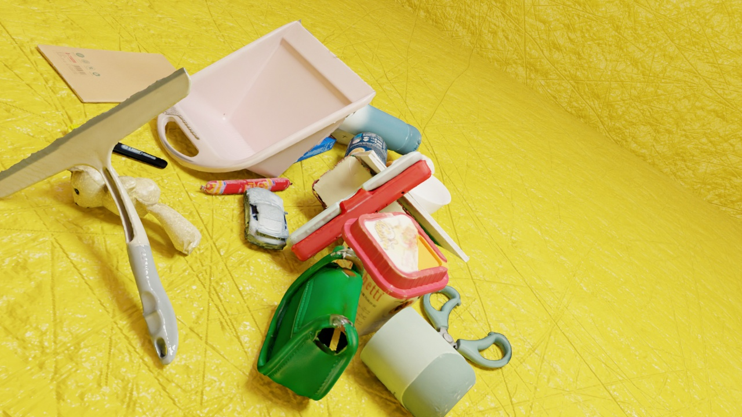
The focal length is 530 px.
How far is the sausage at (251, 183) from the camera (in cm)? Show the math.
Edges: (201, 188), (291, 184)
Actual size ≈ 12.8 cm
Apparent size = √((291 − 201)² + (188 − 184)²) = 90 px
Depth = focal length × actual size / apparent size = 530 × 12.8 / 90 = 75.4 cm
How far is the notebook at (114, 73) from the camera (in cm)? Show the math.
Edges: (45, 59), (175, 68)
Actual size ≈ 20.6 cm
Apparent size = √((175 − 45)² + (68 − 59)²) = 130 px
Depth = focal length × actual size / apparent size = 530 × 20.6 / 130 = 84.0 cm
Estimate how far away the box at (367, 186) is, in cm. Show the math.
Edges: (310, 221), (430, 164)
Actual size ≈ 18.9 cm
Apparent size = √((430 − 310)² + (221 − 164)²) = 133 px
Depth = focal length × actual size / apparent size = 530 × 18.9 / 133 = 75.3 cm
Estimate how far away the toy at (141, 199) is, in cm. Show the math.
Edges: (71, 175), (201, 235)
Actual size ≈ 15.9 cm
Apparent size = √((201 − 71)² + (235 − 175)²) = 143 px
Depth = focal length × actual size / apparent size = 530 × 15.9 / 143 = 58.9 cm
